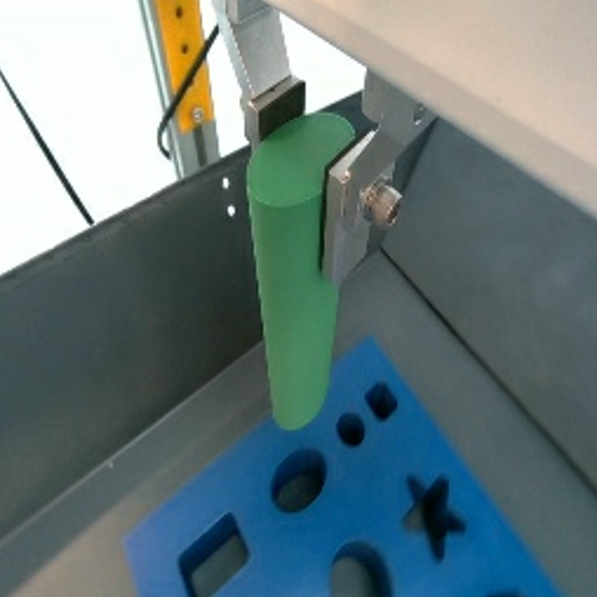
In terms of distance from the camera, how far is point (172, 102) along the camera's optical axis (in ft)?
0.958

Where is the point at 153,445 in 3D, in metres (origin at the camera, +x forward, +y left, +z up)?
(0.329, 0.131, -0.100)

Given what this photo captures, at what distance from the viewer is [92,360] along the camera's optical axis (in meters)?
0.282

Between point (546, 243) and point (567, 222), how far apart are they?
0.069 ft

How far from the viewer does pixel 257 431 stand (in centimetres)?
28.8

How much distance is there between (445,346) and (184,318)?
0.267 m

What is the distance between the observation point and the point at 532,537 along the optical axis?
0.307 meters

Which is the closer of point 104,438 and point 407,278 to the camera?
point 104,438

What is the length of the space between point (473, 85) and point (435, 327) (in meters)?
0.360

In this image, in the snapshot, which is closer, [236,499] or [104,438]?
[236,499]

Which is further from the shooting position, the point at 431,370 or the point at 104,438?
the point at 431,370

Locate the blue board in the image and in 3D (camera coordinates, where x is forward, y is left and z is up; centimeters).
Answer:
(492, 565), at (25.0, -13.2, -13.7)

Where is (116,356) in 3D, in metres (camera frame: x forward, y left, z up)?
(0.293, 0.148, -0.035)

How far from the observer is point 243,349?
1.230ft

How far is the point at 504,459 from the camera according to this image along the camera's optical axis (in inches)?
13.25

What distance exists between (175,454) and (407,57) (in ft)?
1.047

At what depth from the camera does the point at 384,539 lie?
256 millimetres

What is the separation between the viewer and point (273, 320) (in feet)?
0.535
